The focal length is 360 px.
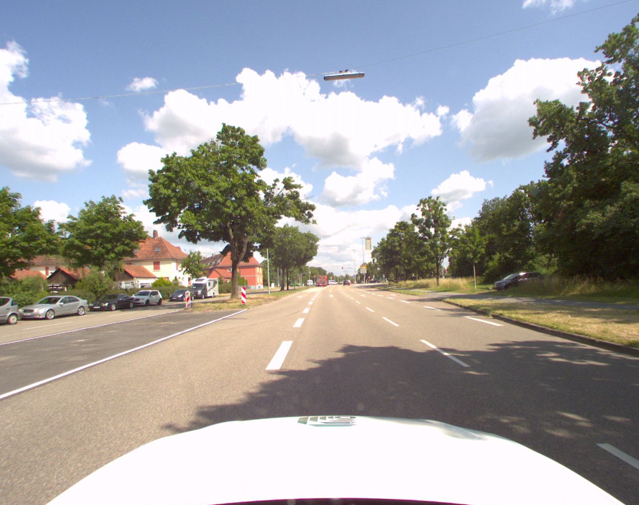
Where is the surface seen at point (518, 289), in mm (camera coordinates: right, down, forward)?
(15777, 2963, 27987)

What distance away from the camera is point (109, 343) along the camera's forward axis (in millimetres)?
9450

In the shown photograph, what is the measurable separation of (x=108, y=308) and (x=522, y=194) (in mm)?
50888

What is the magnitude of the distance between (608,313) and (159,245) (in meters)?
63.8

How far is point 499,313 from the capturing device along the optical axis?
13.9 metres

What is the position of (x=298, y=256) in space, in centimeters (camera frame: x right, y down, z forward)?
(-345, 79, 5992)

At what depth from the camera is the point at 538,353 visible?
7.24 meters

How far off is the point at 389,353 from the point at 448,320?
6850 mm

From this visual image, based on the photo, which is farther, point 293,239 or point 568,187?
point 293,239

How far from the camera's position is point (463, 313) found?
1560cm

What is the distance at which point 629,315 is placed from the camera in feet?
36.1

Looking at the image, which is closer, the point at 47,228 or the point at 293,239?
the point at 47,228

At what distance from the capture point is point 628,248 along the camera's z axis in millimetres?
21661

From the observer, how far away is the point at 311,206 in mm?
28709

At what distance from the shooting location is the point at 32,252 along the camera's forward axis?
936 inches

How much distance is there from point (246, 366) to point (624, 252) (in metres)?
25.6

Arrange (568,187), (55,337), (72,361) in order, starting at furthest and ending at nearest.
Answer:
(568,187), (55,337), (72,361)

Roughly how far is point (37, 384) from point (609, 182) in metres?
31.0

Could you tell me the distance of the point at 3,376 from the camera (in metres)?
6.05

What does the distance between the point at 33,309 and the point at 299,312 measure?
662 inches

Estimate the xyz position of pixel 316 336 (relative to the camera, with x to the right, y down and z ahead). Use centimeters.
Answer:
(-7, 229, 956)

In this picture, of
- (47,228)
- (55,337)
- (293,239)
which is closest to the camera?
(55,337)

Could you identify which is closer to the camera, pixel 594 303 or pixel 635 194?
pixel 594 303
